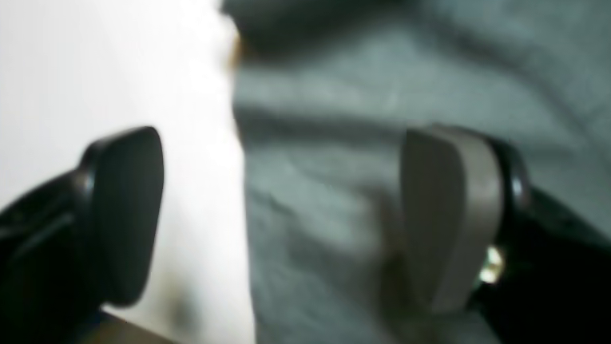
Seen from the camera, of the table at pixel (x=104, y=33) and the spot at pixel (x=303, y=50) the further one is the table at pixel (x=104, y=33).
